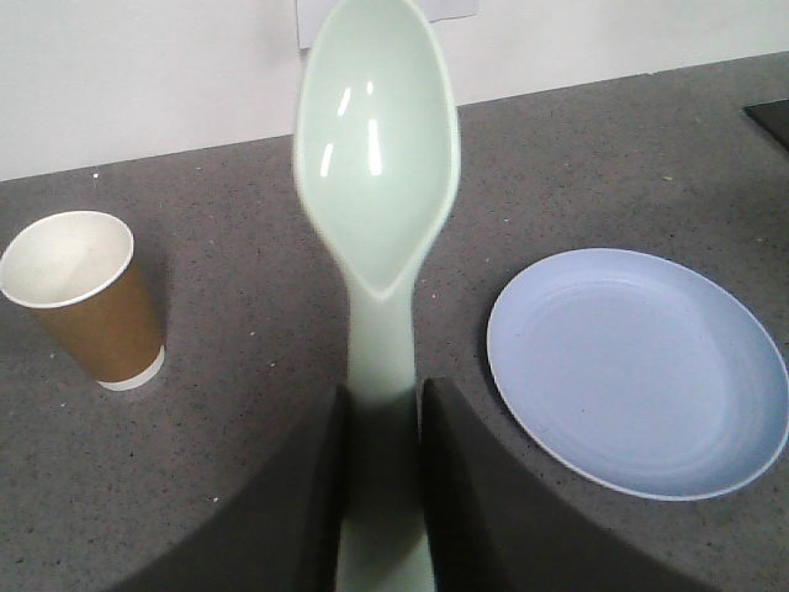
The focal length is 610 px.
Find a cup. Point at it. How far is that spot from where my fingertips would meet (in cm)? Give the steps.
Where the fingertips would meet: pixel (385, 419), depth ≈ 12.0 cm
Cup: pixel (69, 270), depth ≈ 45.2 cm
Forward = object depth - fingertip depth = 45.2 - 12.0 = 33.2 cm
Right of the fingertips ≈ -23.4 cm
Down from the fingertips ≈ -2.8 cm
Distance = √(forward² + right² + down²) = √(33.2² + (-23.4)² + (-2.8)²) = 40.7 cm
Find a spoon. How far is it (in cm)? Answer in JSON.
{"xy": [376, 142], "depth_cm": 13.5}
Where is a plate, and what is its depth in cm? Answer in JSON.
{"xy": [636, 370], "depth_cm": 48.8}
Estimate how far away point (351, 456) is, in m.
0.11
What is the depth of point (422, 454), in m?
0.11
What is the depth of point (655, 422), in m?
0.46
